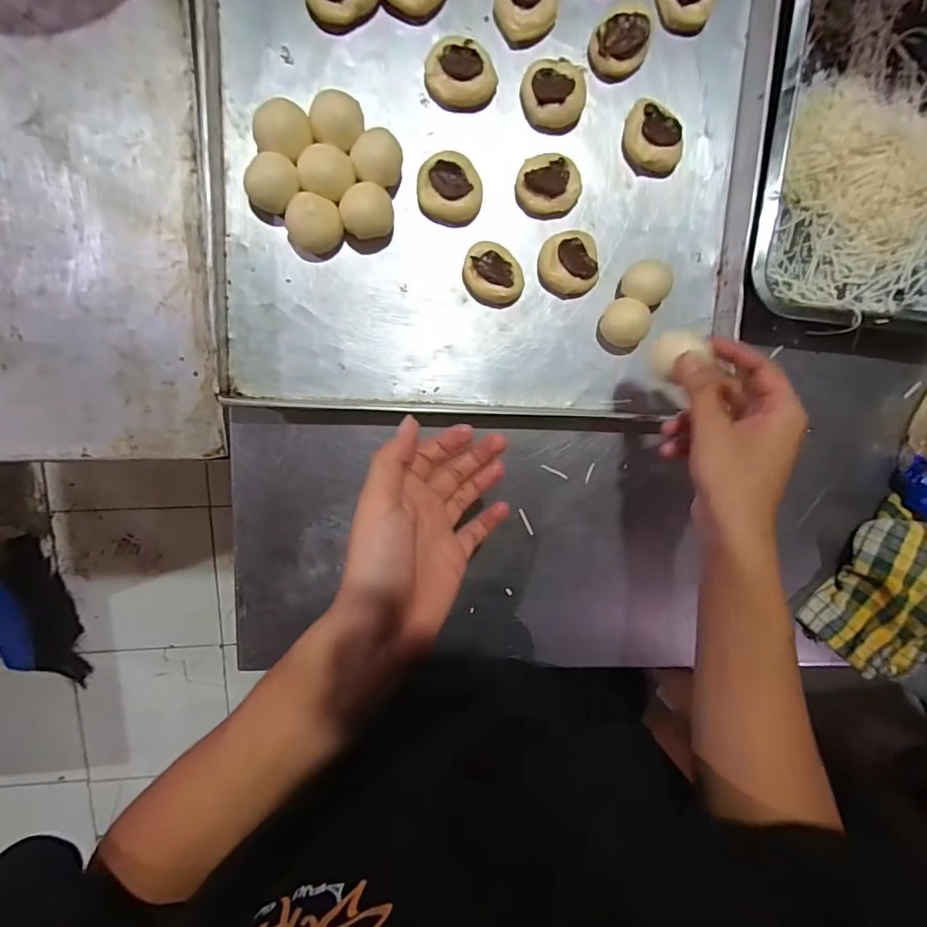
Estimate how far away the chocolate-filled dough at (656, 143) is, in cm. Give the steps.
Endpoints: (651, 100), (651, 177)
Physical size ≈ 6.7 cm
Apparent size = 177 - 100 = 77 px
Focal length ≈ 480 px
Distance from the camera = focal length * physical size / apparent size = 480 * 6.7 / 77 = 41.8 cm
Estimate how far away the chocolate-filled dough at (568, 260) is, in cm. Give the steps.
Endpoints: (568, 231), (568, 299)
Physical size ≈ 6.0 cm
Apparent size = 299 - 231 = 68 px
Distance from the camera = focal length * physical size / apparent size = 480 * 6.0 / 68 = 42.4 cm
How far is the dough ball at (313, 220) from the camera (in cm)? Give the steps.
Endpoints: (313, 193), (313, 257)
Physical size ≈ 5.3 cm
Apparent size = 257 - 193 = 64 px
Distance from the camera = focal length * physical size / apparent size = 480 * 5.3 / 64 = 39.8 cm
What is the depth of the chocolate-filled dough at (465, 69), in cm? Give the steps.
Endpoints: (460, 37), (460, 112)
Physical size ≈ 6.2 cm
Apparent size = 112 - 37 = 75 px
Distance from the camera = focal length * physical size / apparent size = 480 * 6.2 / 75 = 39.7 cm
